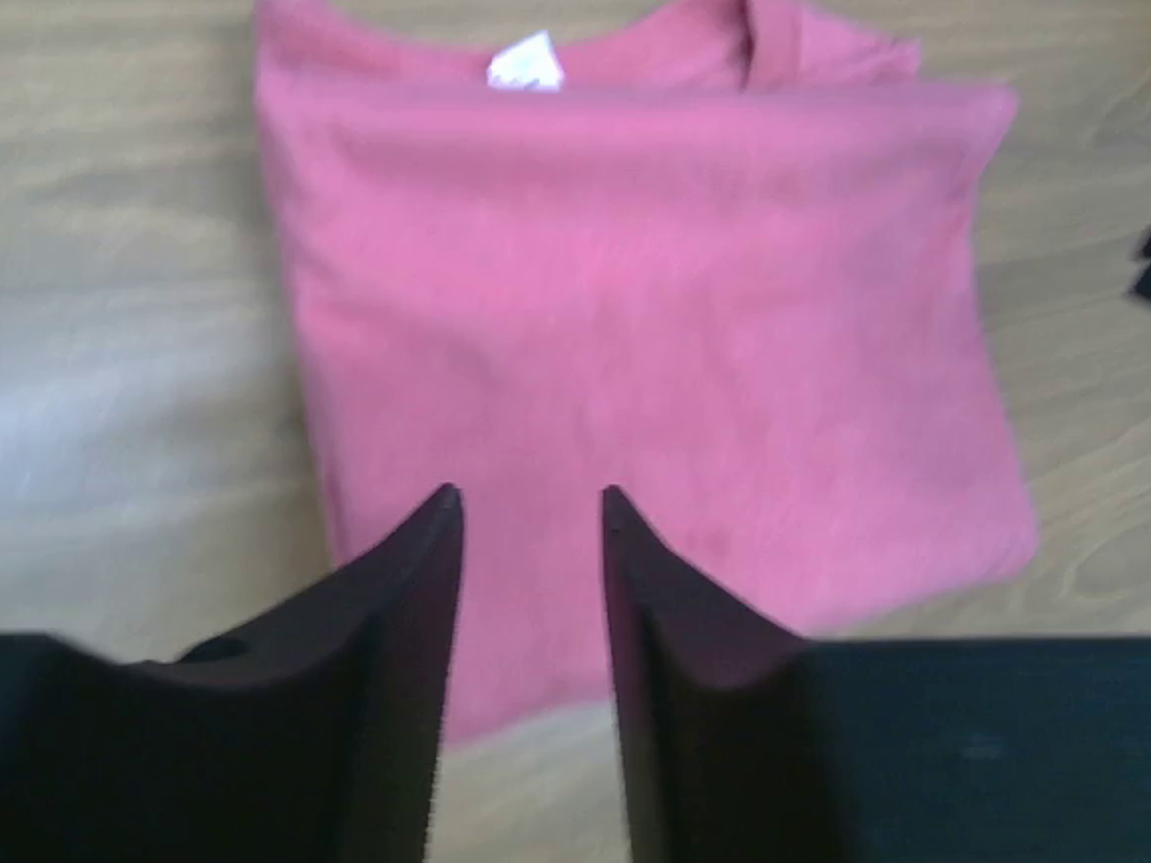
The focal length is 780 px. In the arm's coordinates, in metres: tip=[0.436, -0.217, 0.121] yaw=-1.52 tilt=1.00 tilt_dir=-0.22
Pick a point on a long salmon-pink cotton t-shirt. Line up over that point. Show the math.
Long salmon-pink cotton t-shirt: at (672, 276)
Spot straight below the gripper: (414, 489)
Error right in the picture ≈ 0.080 m
Error up in the picture ≈ 0.069 m
Picture right, in the arm's axes = (cos(yaw), sin(yaw)) = (cos(-1.52), sin(-1.52)) = (0.051, -0.999)
Picture up, in the arm's axes = (-sin(yaw), cos(yaw)) = (0.999, 0.051)
Move = error right × picture right + error up × picture up = 0.080 × (0.051, -0.999) + 0.069 × (0.999, 0.051) = (0.073, -0.076) m
Goal = tip + move = (0.436, -0.217) + (0.073, -0.076) = (0.509, -0.293) m
Length of the move = √(0.073² + (-0.076)²) = 0.105 m
Lined up to begin with (within 0.02 m)? 0.105 ≥ 0.02, so no
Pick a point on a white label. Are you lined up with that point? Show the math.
White label: at (526, 66)
Spot straight below the gripper: (414, 489)
Error right in the picture ≈ 0.033 m
Error up in the picture ≈ 0.138 m
Picture right, in the arm's axes = (cos(yaw), sin(yaw)) = (cos(-1.52), sin(-1.52)) = (0.051, -0.999)
Picture up, in the arm's axes = (-sin(yaw), cos(yaw)) = (0.999, 0.051)
Move = error right × picture right + error up × picture up = 0.033 × (0.051, -0.999) + 0.138 × (0.999, 0.051) = (0.140, -0.026) m
Goal = tip + move = (0.436, -0.217) + (0.140, -0.026) = (0.576, -0.243) m
Length of the move = √(0.140² + (-0.026)²) = 0.142 m
Lined up (within 0.02 m)? 0.142 ≥ 0.02, so no
